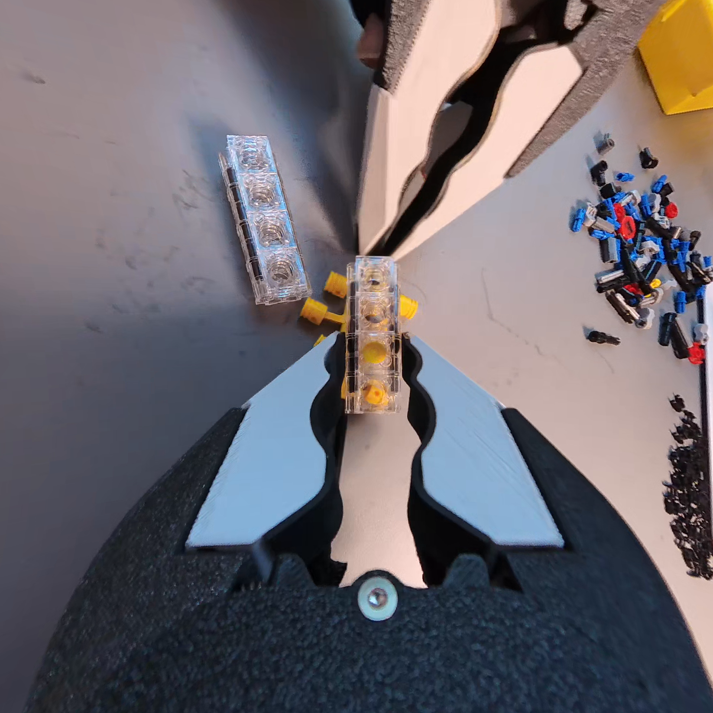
Question: What's the distance from my viewpoint to the surface at (545, 361)? Use a full sentence.
Answer: In camera coordinates, the surface at (545, 361) has a depth of 7.9 in.

Question: Distance of the surface at (117, 698) from the lens? Use a full sentence.
Answer: The z-distance from the camera to the surface at (117, 698) is 1.6 in.

Question: In this photo, does the surface at (395, 66) lie less than 2.9 in from the point the shot was taken from?
Answer: Nope

Question: Find the distance between the surface at (35, 468) and the camera. Use a full sentence.
Answer: The surface at (35, 468) has a depth from the camera of 4.9 in.

Question: Depth estimate for the surface at (661, 308), please. Use a full sentence.
Answer: The surface at (661, 308) lies at roughly 9.5 in from the camera.

